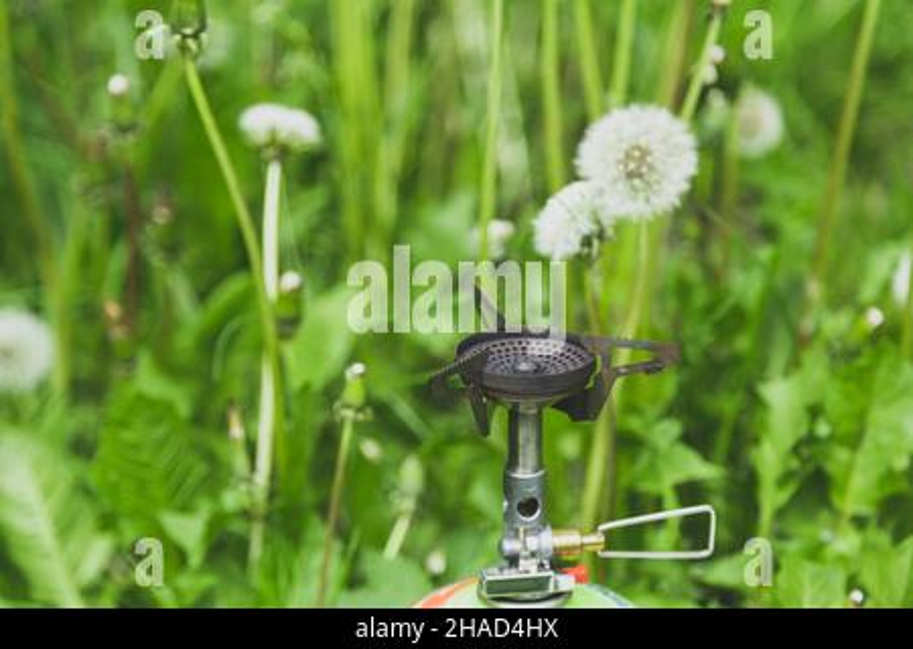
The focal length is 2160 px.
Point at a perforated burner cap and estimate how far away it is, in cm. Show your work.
Pixel: (526, 366)
Edges: (457, 357), (593, 370)
Apparent size = sqrt((593 - 457)^2 + (370 - 357)^2) = 137 px
True size: about 4.2 cm
Distance = focal length * true size / apparent size = 2160 * 4.2 / 137 = 66.2 cm
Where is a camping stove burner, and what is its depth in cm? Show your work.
Pixel: (524, 473)
Edges: (544, 335), (544, 599)
Apparent size = 599 - 335 = 264 px
True size: about 8.3 cm
Distance = focal length * true size / apparent size = 2160 * 8.3 / 264 = 67.9 cm
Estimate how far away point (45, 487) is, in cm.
83.7
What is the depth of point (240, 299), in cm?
87.1
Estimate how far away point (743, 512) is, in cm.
83.3
